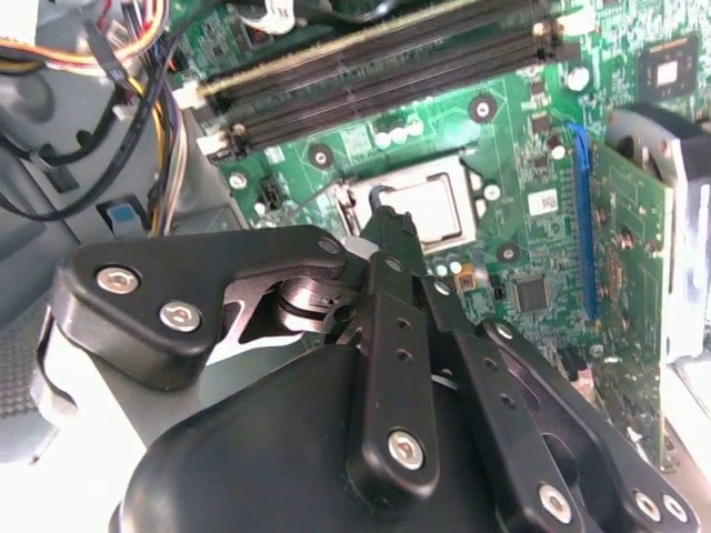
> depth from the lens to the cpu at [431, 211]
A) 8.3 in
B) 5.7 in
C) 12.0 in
A
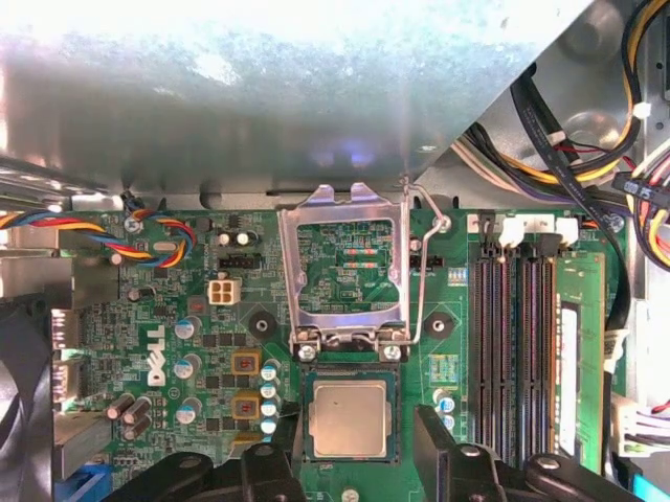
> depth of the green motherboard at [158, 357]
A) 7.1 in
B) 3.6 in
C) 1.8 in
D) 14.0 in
A
